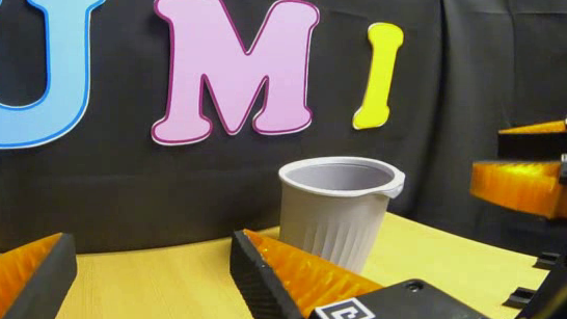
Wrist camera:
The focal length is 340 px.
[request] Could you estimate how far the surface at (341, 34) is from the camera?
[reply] about 73 cm
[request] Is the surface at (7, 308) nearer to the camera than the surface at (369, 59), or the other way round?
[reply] the surface at (7, 308)
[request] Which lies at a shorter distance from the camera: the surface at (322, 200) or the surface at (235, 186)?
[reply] the surface at (322, 200)
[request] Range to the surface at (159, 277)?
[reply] about 60 cm
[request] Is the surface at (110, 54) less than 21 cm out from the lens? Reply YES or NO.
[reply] NO
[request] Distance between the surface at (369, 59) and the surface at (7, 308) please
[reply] about 86 cm
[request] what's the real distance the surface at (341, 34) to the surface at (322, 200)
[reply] about 44 cm
